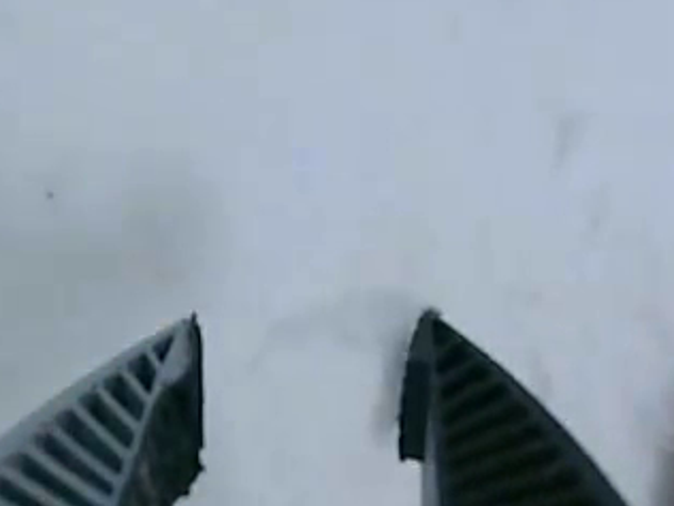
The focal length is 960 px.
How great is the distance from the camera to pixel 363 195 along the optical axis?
168 mm

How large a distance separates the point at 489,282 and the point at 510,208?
14 millimetres

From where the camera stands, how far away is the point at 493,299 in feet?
0.559

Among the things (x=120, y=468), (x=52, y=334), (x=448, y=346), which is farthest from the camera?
(x=52, y=334)

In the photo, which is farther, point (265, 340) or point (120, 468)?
point (265, 340)

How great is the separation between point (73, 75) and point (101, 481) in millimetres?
87

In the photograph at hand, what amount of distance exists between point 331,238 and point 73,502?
81 mm

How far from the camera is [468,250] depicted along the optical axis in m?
0.170

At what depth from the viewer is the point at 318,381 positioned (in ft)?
0.543

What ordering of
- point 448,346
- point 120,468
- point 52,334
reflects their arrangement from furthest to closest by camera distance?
1. point 52,334
2. point 448,346
3. point 120,468

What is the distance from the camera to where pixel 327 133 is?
0.168 metres

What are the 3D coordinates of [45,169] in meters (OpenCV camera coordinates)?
(-0.050, -0.014, 0.161)

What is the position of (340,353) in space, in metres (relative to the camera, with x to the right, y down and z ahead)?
(0.000, 0.017, 0.166)

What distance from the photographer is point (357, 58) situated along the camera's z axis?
0.169 meters

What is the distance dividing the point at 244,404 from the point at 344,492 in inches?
0.87

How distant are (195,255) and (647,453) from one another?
84 millimetres

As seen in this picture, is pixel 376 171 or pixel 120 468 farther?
pixel 376 171

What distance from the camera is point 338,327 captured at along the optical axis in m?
0.166

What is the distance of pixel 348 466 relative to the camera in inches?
6.51

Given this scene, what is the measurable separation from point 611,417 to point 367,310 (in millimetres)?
45

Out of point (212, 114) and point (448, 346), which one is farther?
point (212, 114)

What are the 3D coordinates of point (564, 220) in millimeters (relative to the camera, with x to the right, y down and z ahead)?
(40, -6, 173)

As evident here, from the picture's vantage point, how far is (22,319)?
6.26 inches
